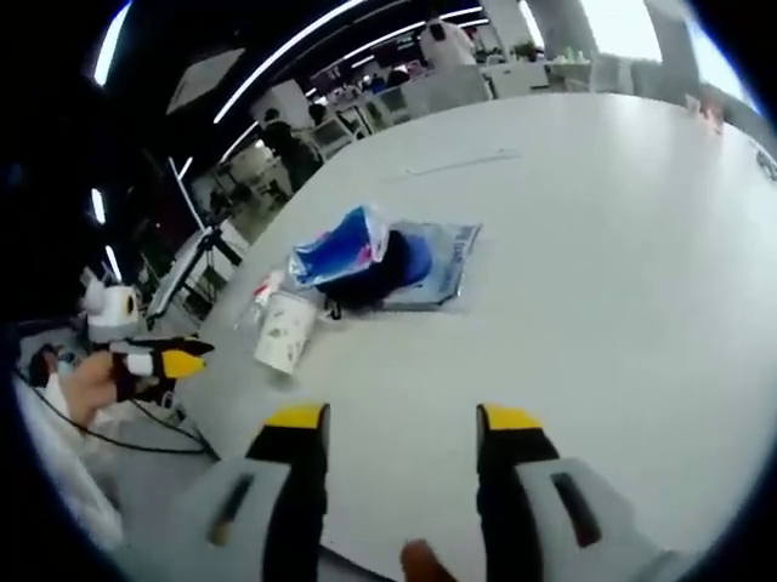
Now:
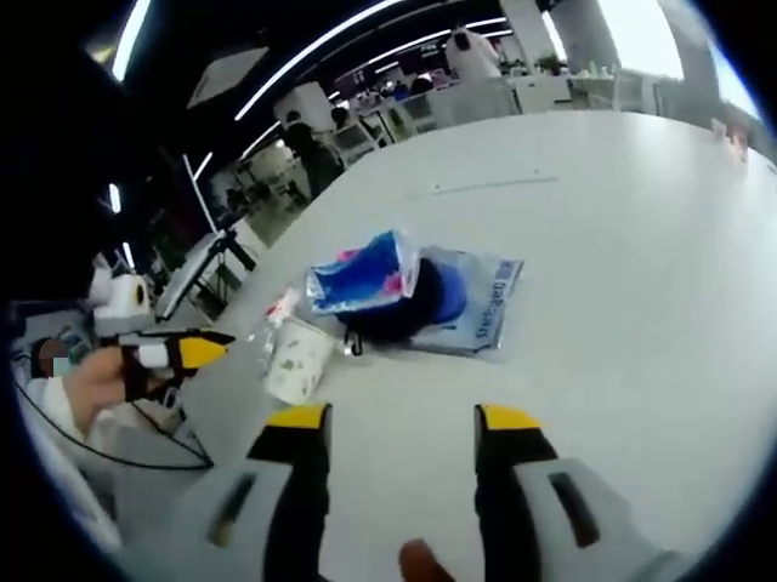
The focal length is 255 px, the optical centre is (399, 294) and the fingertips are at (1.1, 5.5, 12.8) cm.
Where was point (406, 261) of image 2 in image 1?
[376, 231]
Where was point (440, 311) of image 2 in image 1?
[408, 274]
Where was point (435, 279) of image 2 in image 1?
[403, 247]
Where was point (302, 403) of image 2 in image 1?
[290, 371]
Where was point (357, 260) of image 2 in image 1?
[333, 237]
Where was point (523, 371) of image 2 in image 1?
[482, 321]
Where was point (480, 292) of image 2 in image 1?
[443, 255]
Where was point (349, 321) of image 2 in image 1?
[328, 291]
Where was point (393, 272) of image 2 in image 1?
[366, 244]
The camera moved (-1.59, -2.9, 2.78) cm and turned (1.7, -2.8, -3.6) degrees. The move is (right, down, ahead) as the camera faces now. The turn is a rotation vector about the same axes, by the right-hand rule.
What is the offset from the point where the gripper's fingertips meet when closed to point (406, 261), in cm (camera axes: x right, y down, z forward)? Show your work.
Same point in image 1: (376, 231)
Lens distortion: small
Without the rotation = (376, 231) rotated by (-1.7, 2.8, 3.6) degrees = (392, 238)
Disparity in y = 238 − 261 = -23 px
Pixels from centre = 238 − 294 = -56 px
Depth = (focal length × move down − pixels from centre × move ahead) ÷ disparity = (255 × (-2.9) − (-56) × 2.78) ÷ (-23) = (-739.5 − (-155.68)) ÷ (-23) = -583.82 ÷ (-23) = 25.4 cm
Right of the camera = (x − centre x) × depth ÷ focal length = (406 − 399) × 25.4 ÷ 255 = 0.7 cm
Down from the camera = (y − centre y) × depth ÷ focal length = (261 − 294) × 25.4 ÷ 255 = -3.3 cm
From the fingertips = (right, down, depth) − fingertips = (0.7, -3.3, 25.4) − (1.1, 5.5, 12.8) = (-0.4, -8.8, 12.6) cm
Would the fingertips close on that exact spot? no
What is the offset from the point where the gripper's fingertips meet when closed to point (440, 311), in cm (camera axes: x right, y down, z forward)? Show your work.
Same point in image 1: (408, 274)
Lens distortion: small
Without the rotation = (408, 274) rotated by (-1.7, 2.8, 3.6) degrees = (421, 283)
Disparity in y = 283 − 311 = -28 px
Pixels from centre = 283 − 294 = -11 px
Depth = (focal length × move down − pixels from centre × move ahead) ÷ disparity = (255 × (-2.9) − (-11) × 2.78) ÷ (-28) = (-739.5 − (-30.58)) ÷ (-28) = -708.92 ÷ (-28) = 25.3 cm
Right of the camera = (x − centre x) × depth ÷ focal length = (440 − 399) × 25.3 ÷ 255 = 4.1 cm
Down from the camera = (y − centre y) × depth ÷ focal length = (311 − 294) × 25.3 ÷ 255 = 1.7 cm
From the fingertips = (right, down, depth) − fingertips = (4.1, 1.7, 25.3) − (1.1, 5.5, 12.8) = (3.0, -3.8, 12.5) cm
Would the fingertips close on that exact spot? no
